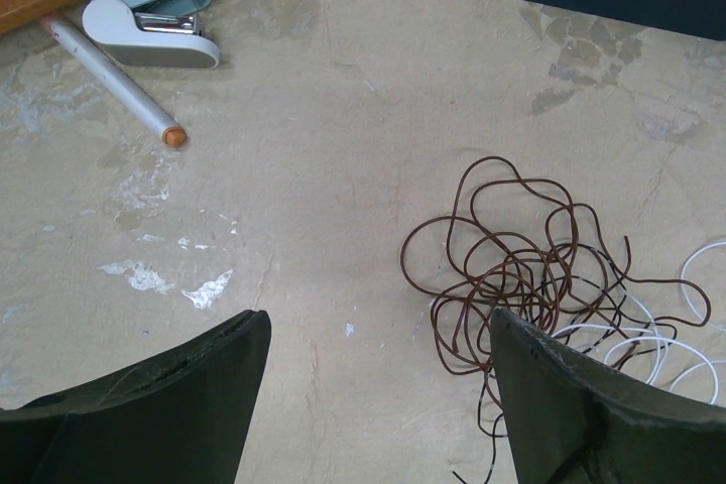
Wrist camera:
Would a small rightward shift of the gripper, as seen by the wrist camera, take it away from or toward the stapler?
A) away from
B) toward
A) away from
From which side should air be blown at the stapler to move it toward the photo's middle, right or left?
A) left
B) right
A) left
